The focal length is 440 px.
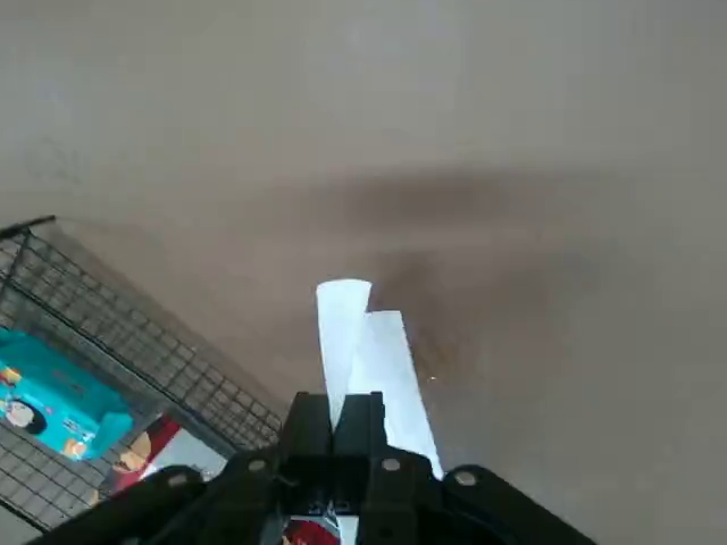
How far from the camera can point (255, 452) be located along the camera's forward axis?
0.357 ft

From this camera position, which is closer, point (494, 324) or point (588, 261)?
point (588, 261)

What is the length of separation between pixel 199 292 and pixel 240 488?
0.227 m

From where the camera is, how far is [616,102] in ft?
0.722

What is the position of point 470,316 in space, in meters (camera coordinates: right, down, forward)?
(0.065, 0.024, 0.274)

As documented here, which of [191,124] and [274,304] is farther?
[274,304]

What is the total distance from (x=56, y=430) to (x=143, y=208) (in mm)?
170

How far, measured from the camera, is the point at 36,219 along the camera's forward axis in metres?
0.286

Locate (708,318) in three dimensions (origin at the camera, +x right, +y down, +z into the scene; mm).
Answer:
(197, 24, 251)

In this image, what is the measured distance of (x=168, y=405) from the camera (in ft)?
1.113

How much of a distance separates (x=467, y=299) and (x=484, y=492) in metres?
0.184

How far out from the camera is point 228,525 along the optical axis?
0.080 meters

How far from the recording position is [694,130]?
0.219 metres

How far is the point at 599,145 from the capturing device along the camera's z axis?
228 mm

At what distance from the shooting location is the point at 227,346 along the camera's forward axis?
31.1 centimetres

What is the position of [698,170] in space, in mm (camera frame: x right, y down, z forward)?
(171, -55, 225)

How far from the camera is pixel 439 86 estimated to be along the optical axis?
0.230 m

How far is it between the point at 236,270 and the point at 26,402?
17.1cm

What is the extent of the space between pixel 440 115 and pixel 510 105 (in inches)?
1.43

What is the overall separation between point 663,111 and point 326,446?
229 millimetres

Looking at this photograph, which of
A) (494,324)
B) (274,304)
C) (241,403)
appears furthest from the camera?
(241,403)

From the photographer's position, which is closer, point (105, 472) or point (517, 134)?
point (517, 134)

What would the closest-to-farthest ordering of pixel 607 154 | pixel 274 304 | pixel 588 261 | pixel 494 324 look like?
pixel 607 154 < pixel 588 261 < pixel 494 324 < pixel 274 304
